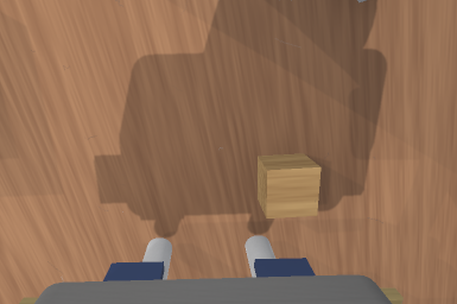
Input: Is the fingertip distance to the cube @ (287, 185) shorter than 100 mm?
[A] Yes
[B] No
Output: A
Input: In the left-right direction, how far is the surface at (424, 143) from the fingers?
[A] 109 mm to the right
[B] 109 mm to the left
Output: A
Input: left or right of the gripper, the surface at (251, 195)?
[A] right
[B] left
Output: A
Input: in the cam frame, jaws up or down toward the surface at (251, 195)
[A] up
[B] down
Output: A
